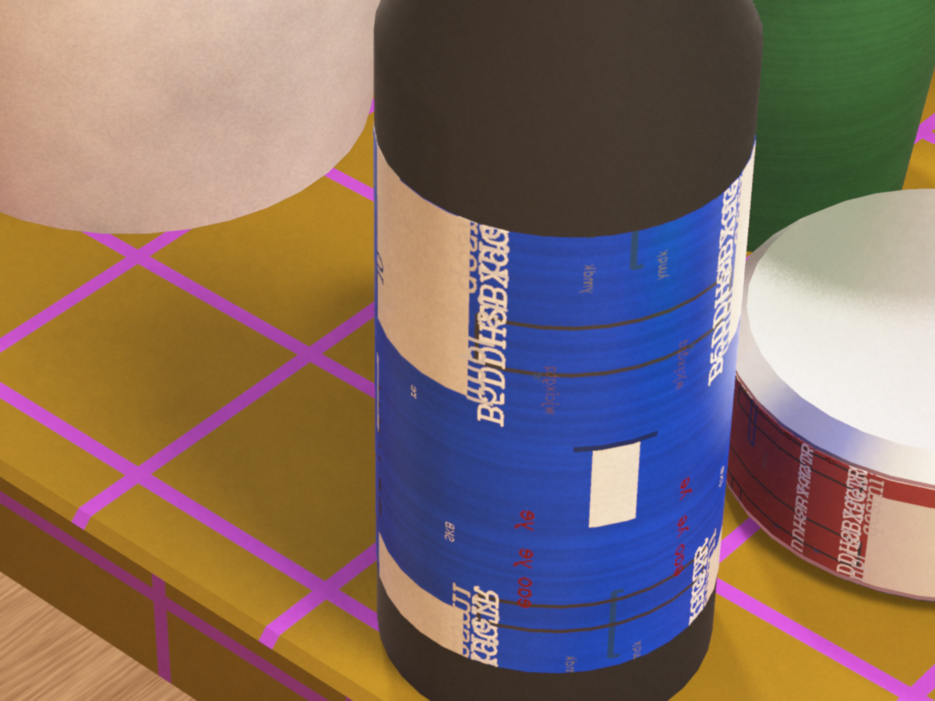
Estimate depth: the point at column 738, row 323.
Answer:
51.2 cm
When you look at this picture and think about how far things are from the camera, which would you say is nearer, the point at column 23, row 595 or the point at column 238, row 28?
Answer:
the point at column 238, row 28
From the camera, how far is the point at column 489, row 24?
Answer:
46.0 cm
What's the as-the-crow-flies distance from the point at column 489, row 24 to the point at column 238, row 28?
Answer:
15.9 cm
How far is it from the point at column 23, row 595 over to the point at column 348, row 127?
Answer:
90.0 cm
